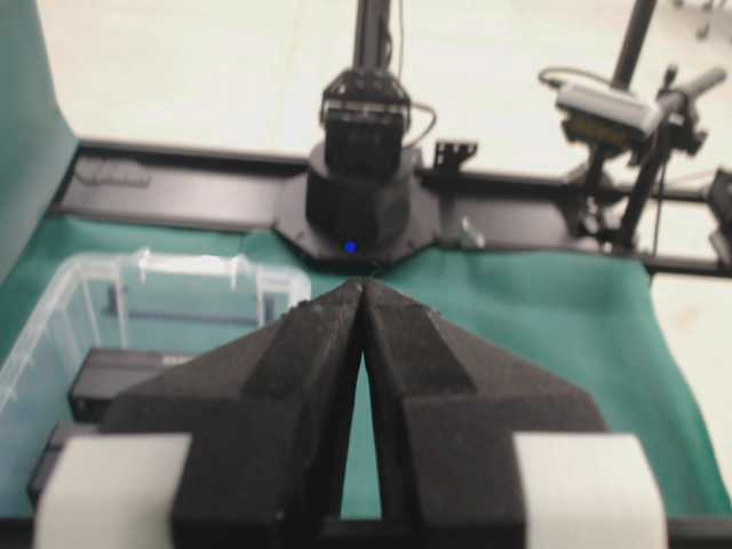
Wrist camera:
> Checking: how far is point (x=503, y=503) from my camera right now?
72 mm.
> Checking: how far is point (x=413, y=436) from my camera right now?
83 mm.
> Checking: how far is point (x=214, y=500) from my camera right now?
72 mm.
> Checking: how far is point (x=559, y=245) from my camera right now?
898 mm.
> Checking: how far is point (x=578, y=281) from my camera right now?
828 mm.
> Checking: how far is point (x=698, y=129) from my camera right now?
851 mm.
